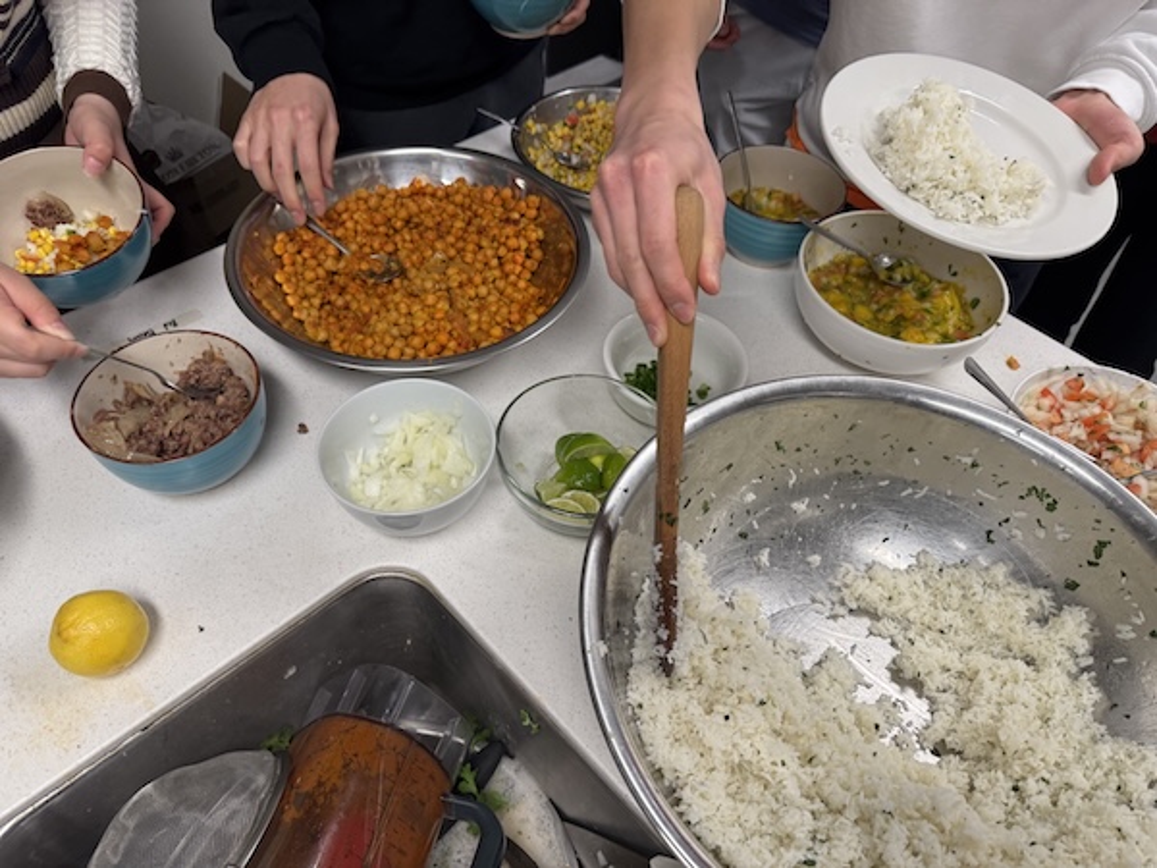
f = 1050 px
[request] How far back from the wooden spoon located at (x=675, y=419) is the blue ceramic bowl located at (x=172, y=365) along the optical axis? Use a full sentence.
[reply] The depth of the blue ceramic bowl located at (x=172, y=365) exceeds that of the wooden spoon located at (x=675, y=419) by 0.17 m.
[request] How far back from the glass bowl of onions located at (x=407, y=456) is the white ceramic plate located at (x=997, y=132) along the optical axis? Use a full sentence.
[reply] The depth of the white ceramic plate located at (x=997, y=132) exceeds that of the glass bowl of onions located at (x=407, y=456) by 0.16 m.
[request] How far back from the large stainless steel mixing bowl located at (x=403, y=172) is the point at (x=513, y=53) along the optical axis? Use a full sentence.
[reply] The depth of the point at (x=513, y=53) exceeds that of the large stainless steel mixing bowl located at (x=403, y=172) by 0.23 m.
[request] How far back from the point at (x=914, y=732) is the point at (x=436, y=217) along the optical axis? Use a full sentence.
[reply] The depth of the point at (x=436, y=217) exceeds that of the point at (x=914, y=732) by 0.22 m.
[request] Length of the straight line joining the white ceramic plate located at (x=997, y=132) and the glass bowl of onions located at (x=407, y=456)? Use a full sentence.
[reply] Measured in 3D, the distance from the white ceramic plate located at (x=997, y=132) to the glass bowl of onions located at (x=407, y=456) is 0.63 m.
[request] Camera-to-white bowl with yellow curry located at (x=893, y=311) range? Use a full sentence.
[reply] In this image, the depth of the white bowl with yellow curry located at (x=893, y=311) is roughly 0.93 m.
[request] Is the point at (x=290, y=398) less than 2 m from the camera? Answer yes or no.
[reply] Yes.
